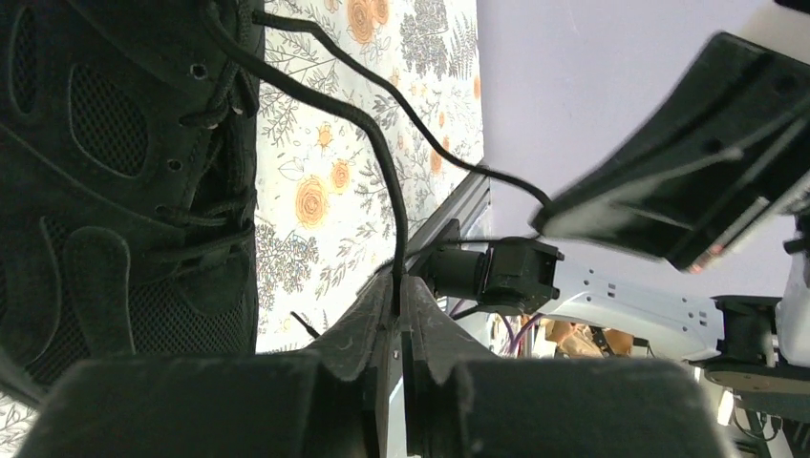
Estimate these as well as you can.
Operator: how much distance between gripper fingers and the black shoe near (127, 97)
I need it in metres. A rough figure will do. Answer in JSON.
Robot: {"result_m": 0.10}
